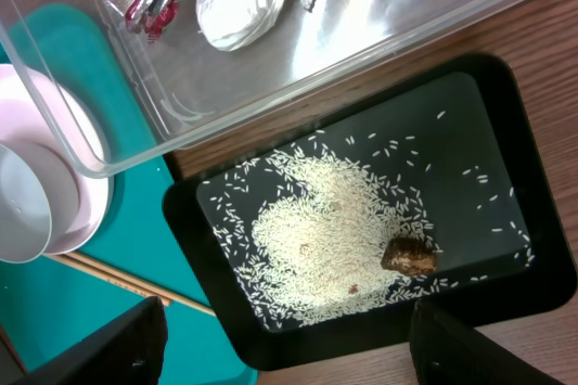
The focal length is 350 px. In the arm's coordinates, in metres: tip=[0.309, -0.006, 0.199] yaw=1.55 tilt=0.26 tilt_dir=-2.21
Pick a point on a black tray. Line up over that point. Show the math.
Black tray: pixel (534, 190)
Spot straight below the gripper: (340, 163)
Gap right in the picture ≈ 0.135 m
Gap up in the picture ≈ -0.008 m
Picture right, in the arm's axes = (cos(yaw), sin(yaw)) = (cos(1.55), sin(1.55)) = (0.021, 1.000)
Picture up, in the arm's axes = (-sin(yaw), cos(yaw)) = (-1.000, 0.021)
Move = gap right × picture right + gap up × picture up = 0.135 × (0.021, 1.000) + (-0.008) × (-1.000, 0.021) = (0.011, 0.135) m
New position = tip + move = (0.309, -0.006) + (0.011, 0.135) = (0.320, 0.129) m
Distance to move = √(0.011² + 0.135²) = 0.135 m
Lined up to begin with (within 0.02 m)? 0.135 ≥ 0.02, so no
